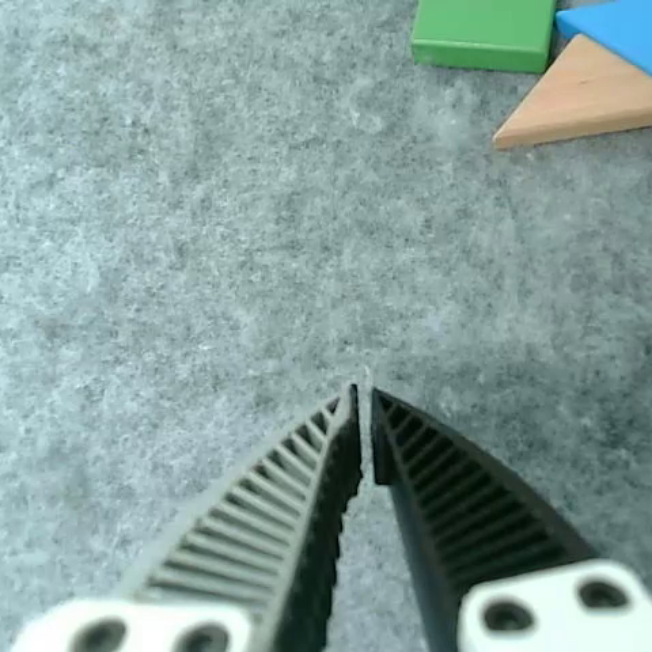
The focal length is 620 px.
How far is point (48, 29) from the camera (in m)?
0.108
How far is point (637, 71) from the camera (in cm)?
9.4
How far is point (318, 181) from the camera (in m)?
0.100
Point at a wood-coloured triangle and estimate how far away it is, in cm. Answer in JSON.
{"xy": [587, 109], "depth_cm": 9.4}
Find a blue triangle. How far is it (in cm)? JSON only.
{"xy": [649, 34], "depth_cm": 9.4}
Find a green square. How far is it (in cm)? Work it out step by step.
Position in the image: (485, 29)
Opposite edges: (412, 37), (552, 37)
Span in pixels = 552 − 412 = 140 px
Actual span ≈ 2.2 cm
Depth = focal length × actual span ÷ span in pixels = 620 × 2.2 ÷ 140 = 9.7 cm
